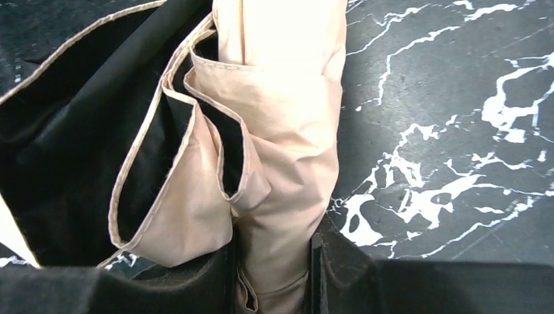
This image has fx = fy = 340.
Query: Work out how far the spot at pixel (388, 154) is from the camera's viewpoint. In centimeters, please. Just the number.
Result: 15.3
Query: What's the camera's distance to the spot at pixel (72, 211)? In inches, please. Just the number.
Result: 4.2
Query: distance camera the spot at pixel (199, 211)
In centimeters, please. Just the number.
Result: 8.9
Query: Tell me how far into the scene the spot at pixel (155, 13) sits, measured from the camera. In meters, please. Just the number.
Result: 0.119
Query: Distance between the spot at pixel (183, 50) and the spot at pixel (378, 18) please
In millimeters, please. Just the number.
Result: 83
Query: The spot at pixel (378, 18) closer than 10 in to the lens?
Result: yes
